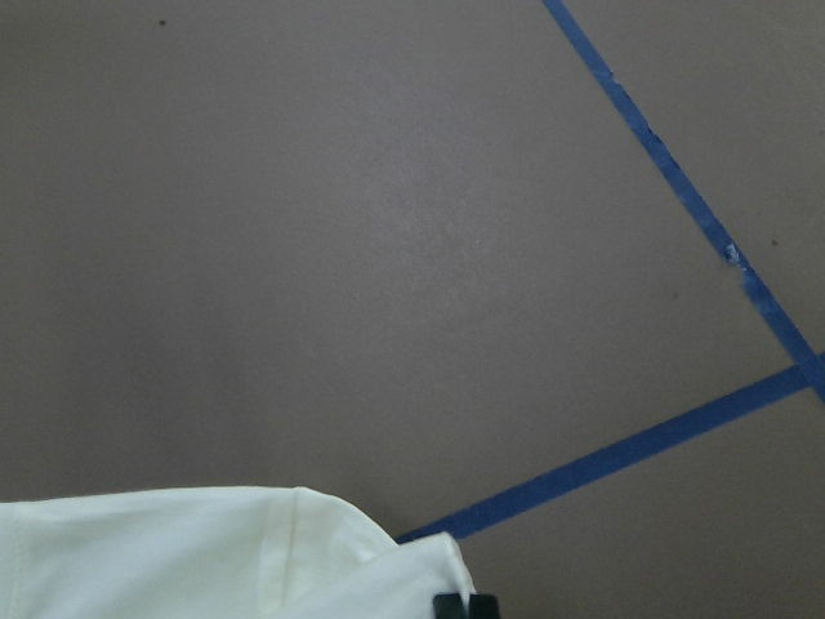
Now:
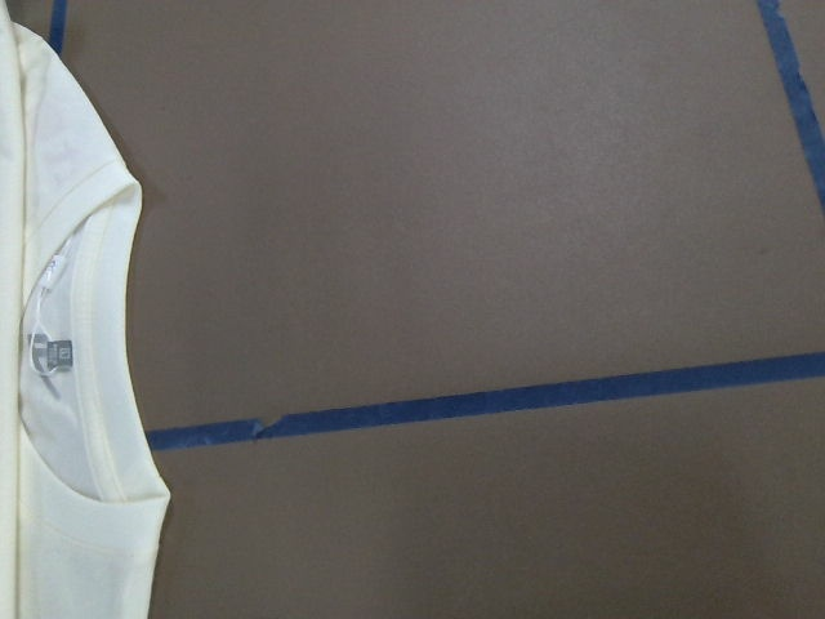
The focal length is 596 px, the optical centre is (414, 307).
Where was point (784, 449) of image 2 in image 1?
[763, 487]
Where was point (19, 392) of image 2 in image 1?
out of view
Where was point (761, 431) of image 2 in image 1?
[736, 475]
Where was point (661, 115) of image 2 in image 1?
[541, 187]
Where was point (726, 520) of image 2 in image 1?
[737, 581]
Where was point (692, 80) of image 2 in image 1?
[559, 151]
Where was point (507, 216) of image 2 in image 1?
[420, 314]
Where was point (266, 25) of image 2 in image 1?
[108, 167]
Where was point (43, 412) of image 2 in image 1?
out of view
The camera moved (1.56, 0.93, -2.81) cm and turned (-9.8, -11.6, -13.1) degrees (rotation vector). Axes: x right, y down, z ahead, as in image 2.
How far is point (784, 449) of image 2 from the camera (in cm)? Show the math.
Match in image 1: (763, 487)
Lens distortion: small
With the camera's turn undone = (763, 487) rotated by (9.8, 11.6, 13.1) degrees = (877, 493)
Disparity in x = 877 - 784 = 93 px
Pixels from centre = 877 - 414 = 463 px
Depth = (focal length · move right - pixels from centre · move ahead) / disparity = (596 · 1.56 - 463 · (-2.81)) / 93 = (929.76 - (-1301.03)) / 93 = 2230.79 / 93 = 24.0 cm
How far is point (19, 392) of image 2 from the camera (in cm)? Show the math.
Match in image 1: out of view, so can't triangulate
Estimated depth ≈ 30.1 cm
